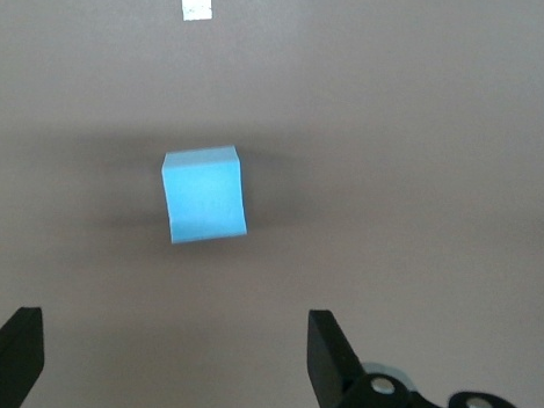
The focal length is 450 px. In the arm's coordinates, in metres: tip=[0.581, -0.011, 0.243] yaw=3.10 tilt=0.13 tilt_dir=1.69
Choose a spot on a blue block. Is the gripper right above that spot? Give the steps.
Blue block: pixel (200, 177)
Where the gripper would land: (186, 176)
Offset right in the picture ≈ 0.011 m
Offset up in the picture ≈ -0.002 m
Picture right, in the arm's axes = (cos(yaw), sin(yaw)) = (cos(3.10), sin(3.10)) = (-0.999, 0.042)
Picture up, in the arm's axes = (-sin(yaw), cos(yaw)) = (-0.042, -0.999)
Move = offset right · picture right + offset up · picture up = 0.011 · (-0.999, 0.042) + (-0.002) · (-0.042, -0.999) = (-0.011, 0.002) m
New position = tip + move = (0.581, -0.011) + (-0.011, 0.002) = (0.570, -0.009) m
Distance to move = √((-0.011)² + 0.002²) = 0.011 m
Lined up (within 0.02 m)? 0.011 < 0.02, so yes
